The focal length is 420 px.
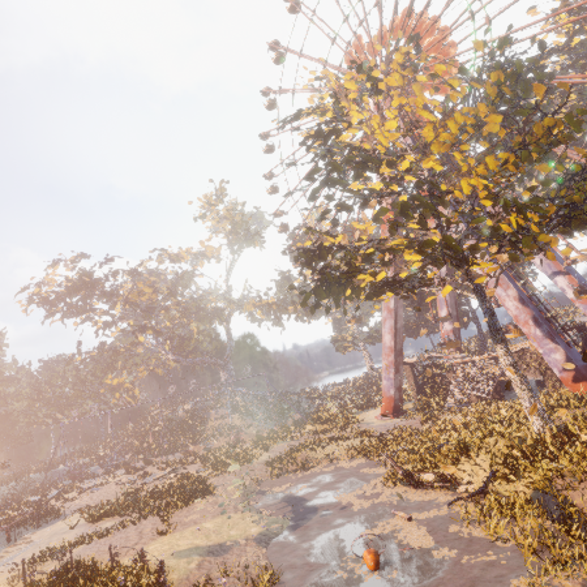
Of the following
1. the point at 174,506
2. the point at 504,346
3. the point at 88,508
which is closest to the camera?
the point at 504,346

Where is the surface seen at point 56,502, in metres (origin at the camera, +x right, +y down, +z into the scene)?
(-18.21, 15.86, 31.04)

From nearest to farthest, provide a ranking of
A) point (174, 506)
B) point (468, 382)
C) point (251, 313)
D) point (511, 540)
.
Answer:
point (511, 540) < point (174, 506) < point (468, 382) < point (251, 313)

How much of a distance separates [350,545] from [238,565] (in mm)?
3741

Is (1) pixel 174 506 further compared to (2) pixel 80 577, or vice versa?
(1) pixel 174 506

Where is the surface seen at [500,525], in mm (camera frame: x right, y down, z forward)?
(5877, 6667, 13475)

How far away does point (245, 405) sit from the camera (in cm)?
5431

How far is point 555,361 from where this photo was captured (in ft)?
84.0

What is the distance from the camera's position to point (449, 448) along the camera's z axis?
1998 centimetres

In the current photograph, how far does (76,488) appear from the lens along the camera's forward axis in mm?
37721

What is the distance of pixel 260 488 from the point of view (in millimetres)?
24655

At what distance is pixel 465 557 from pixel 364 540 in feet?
11.4

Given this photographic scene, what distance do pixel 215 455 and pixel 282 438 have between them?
7.42 m

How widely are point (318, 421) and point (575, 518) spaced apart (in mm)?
26168

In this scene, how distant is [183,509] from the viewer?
2167cm

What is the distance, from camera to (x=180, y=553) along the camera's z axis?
1569cm

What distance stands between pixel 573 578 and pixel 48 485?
4572 centimetres

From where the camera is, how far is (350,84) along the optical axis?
1926 centimetres

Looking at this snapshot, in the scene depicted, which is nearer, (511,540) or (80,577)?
(511,540)

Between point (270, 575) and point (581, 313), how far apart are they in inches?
2478

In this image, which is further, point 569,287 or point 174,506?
point 569,287

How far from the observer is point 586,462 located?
1401 centimetres

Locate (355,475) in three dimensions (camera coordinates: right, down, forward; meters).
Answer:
(3.02, 9.39, 23.06)
